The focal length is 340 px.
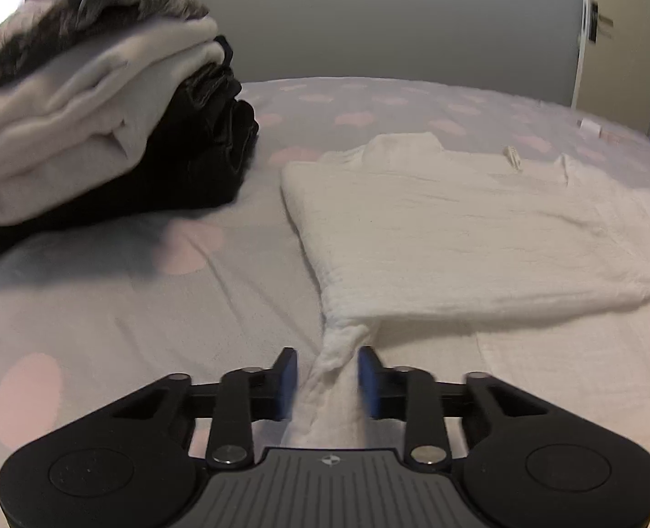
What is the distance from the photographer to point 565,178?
34.4 centimetres

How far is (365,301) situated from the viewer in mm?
163

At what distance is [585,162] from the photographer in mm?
419

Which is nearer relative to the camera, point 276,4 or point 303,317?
point 303,317

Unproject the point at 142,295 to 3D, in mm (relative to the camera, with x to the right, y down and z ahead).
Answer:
(-126, 21, 208)

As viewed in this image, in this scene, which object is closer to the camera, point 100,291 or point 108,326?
point 108,326

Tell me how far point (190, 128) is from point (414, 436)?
10.92 inches

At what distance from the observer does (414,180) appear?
0.281 metres

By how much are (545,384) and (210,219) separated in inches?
10.68

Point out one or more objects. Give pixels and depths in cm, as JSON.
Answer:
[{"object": "small round emblem", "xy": [329, 460], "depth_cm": 5.9}]

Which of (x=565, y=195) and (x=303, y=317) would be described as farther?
(x=565, y=195)

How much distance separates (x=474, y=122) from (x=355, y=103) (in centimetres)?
21.8

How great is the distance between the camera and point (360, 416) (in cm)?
13.3

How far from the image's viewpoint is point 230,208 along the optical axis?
0.286m

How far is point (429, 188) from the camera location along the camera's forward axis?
27.3 centimetres

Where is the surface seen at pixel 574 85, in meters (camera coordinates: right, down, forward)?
(1.384, -1.019, 1.312)

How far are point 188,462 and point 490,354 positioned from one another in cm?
15.8

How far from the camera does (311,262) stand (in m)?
0.214
